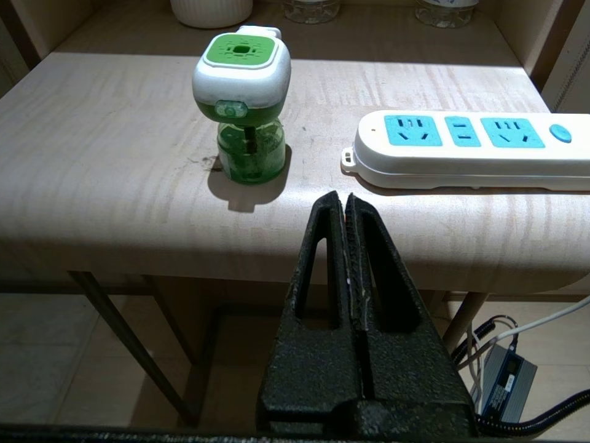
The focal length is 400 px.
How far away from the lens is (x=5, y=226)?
0.920ft

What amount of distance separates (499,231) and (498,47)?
0.776 feet

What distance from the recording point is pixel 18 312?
3.442 feet

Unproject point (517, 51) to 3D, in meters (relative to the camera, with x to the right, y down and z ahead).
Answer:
(0.217, -0.166, 0.375)

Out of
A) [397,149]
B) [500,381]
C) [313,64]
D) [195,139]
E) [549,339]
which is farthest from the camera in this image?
[549,339]

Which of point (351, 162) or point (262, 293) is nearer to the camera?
point (351, 162)

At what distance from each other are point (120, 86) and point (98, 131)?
6.5cm

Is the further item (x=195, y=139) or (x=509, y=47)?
(x=509, y=47)

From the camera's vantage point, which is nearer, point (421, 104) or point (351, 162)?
point (351, 162)

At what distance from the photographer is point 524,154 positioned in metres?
0.239

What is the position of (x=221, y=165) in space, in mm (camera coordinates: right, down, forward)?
(-51, -39, 281)

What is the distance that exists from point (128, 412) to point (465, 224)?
0.880 metres

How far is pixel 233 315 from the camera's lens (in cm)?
101.4

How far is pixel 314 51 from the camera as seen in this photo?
1.276 feet

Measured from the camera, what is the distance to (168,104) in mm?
332

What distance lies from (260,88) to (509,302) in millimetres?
1074

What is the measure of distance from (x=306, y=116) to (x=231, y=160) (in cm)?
9.8

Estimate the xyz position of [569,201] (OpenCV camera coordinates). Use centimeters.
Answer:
(18.0, -1.3, 25.1)

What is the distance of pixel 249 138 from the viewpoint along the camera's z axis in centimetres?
23.8

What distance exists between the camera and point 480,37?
400 mm

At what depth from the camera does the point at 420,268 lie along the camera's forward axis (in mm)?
269

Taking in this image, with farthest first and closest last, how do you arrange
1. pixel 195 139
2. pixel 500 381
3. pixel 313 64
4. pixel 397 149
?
pixel 500 381, pixel 313 64, pixel 195 139, pixel 397 149

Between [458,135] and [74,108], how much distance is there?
0.990 feet
